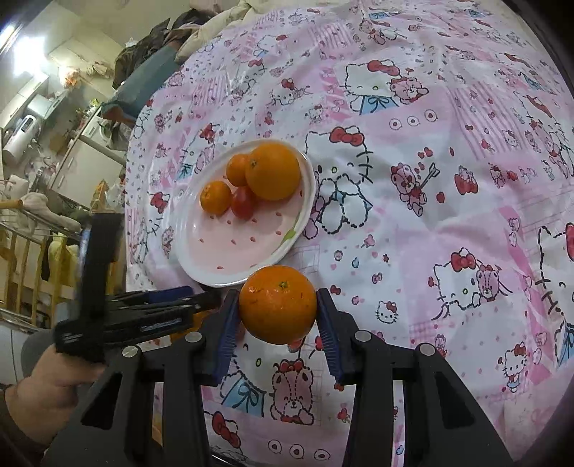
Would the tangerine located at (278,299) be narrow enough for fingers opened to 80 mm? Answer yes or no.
yes
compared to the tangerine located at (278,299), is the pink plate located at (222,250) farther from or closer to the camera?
farther
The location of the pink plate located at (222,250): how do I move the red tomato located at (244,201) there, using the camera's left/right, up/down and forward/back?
30 mm left, 57 mm down and 17 mm forward
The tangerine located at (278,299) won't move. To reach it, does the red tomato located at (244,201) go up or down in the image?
down
